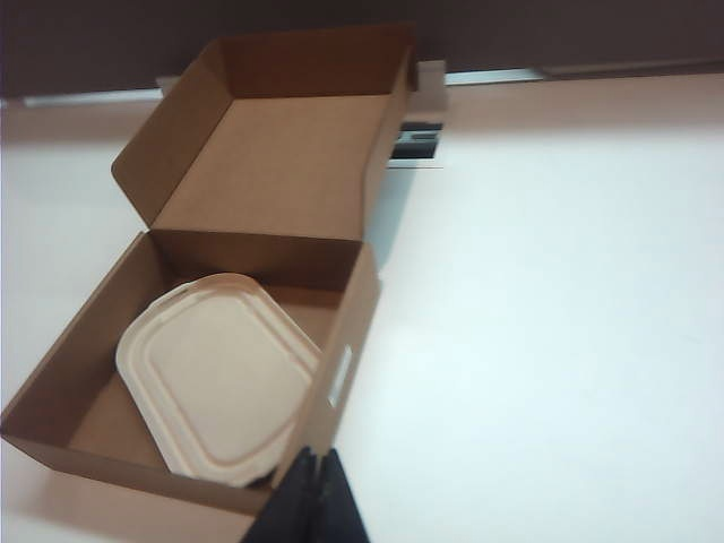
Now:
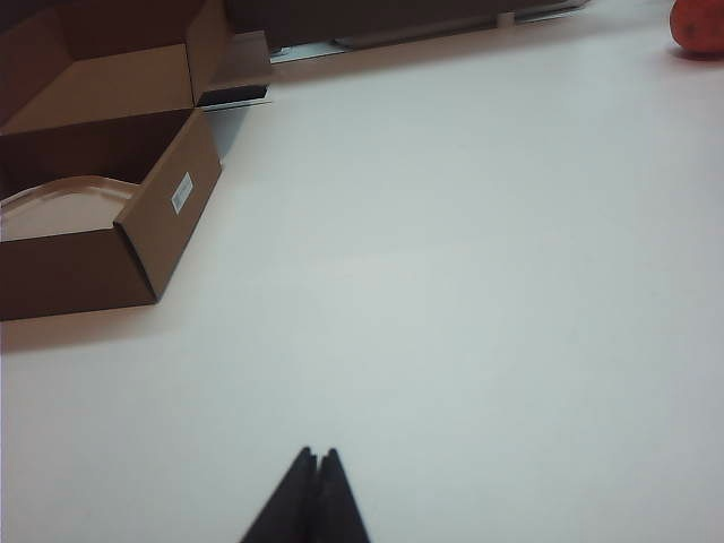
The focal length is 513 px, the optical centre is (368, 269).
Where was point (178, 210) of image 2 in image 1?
[334, 403]
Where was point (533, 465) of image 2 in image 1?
out of view
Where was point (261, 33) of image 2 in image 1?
[441, 63]
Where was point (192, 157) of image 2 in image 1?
[353, 322]
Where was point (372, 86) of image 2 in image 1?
[573, 166]
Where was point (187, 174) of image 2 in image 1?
[346, 348]
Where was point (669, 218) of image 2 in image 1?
out of view
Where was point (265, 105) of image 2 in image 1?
[435, 171]
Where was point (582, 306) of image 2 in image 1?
out of view
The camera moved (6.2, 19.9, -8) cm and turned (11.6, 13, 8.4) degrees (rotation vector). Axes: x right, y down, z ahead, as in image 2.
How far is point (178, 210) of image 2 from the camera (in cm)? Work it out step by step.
In image 1: (334, 403)
Lens distortion: small
Without the rotation = (334, 403) rotated by (-11.6, -13, -8.4) degrees = (237, 543)
Shift in y = 543 - 210 = 333 px
Pixels from centre = 543 - 269 = 274 px
Depth = (focal length * move down - pixels from centre * move ahead) / shift = (513 * 19.9 - 274 * (-8)) / 333 = (10208.7 - (-2192)) / 333 = 12400.7 / 333 = 37.2 cm
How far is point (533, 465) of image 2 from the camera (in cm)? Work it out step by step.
In image 1: out of view, so can't triangulate
Estimated depth: about 21.4 cm
